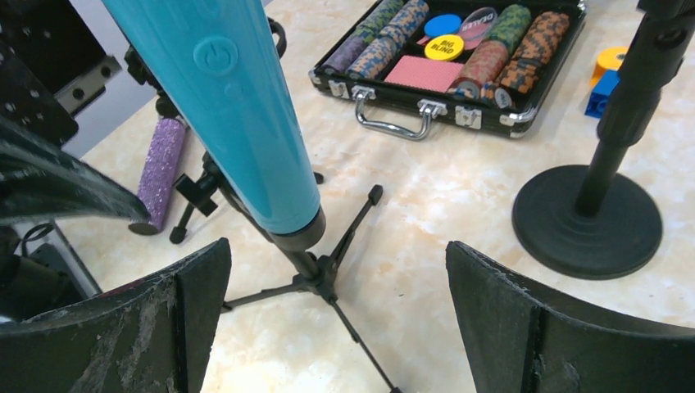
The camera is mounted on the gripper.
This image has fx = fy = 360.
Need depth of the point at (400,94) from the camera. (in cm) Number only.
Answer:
41.7
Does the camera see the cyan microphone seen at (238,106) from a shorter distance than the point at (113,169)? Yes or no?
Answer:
Yes.
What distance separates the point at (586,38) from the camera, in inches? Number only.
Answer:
17.2
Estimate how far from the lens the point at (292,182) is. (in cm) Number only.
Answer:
13.7
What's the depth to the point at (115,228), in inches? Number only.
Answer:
19.0
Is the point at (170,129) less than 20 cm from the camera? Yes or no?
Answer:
No.
